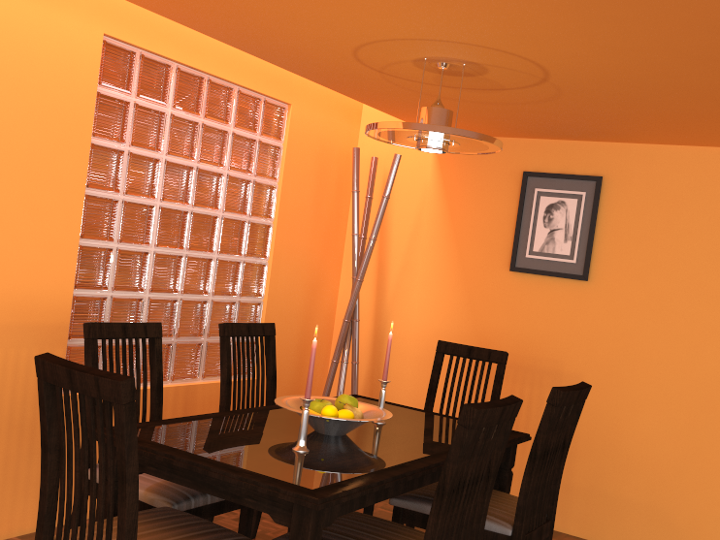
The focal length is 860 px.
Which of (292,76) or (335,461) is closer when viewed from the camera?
(335,461)

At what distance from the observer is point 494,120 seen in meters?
3.58

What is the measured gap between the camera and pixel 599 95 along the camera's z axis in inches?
112

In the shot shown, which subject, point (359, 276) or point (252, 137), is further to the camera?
point (359, 276)

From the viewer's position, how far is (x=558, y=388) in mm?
2313

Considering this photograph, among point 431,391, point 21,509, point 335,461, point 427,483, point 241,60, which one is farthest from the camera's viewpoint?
point 241,60

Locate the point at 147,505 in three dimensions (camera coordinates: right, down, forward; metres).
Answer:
(-0.55, 0.61, 2.23)

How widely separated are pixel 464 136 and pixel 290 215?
1587 mm

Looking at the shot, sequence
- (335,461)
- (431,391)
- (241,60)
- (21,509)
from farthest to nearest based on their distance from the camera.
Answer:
(241,60) → (431,391) → (21,509) → (335,461)

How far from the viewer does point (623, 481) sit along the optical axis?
360 centimetres

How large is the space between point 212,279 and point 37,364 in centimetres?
183

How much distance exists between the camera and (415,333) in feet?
13.6

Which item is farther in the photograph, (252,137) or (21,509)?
(252,137)

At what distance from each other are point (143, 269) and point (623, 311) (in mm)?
1984

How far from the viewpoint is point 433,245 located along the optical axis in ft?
13.5

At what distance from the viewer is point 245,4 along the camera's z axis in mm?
2347

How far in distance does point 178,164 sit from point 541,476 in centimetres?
182

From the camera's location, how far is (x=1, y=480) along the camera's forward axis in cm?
280

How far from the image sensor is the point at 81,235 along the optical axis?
117 inches

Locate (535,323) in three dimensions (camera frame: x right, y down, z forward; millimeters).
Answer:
(786, 240, 3841)

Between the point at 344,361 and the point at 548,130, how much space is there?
1.38 metres

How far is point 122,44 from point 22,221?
2.43ft

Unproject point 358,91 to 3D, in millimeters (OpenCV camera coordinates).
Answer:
(-5, -690, 3354)
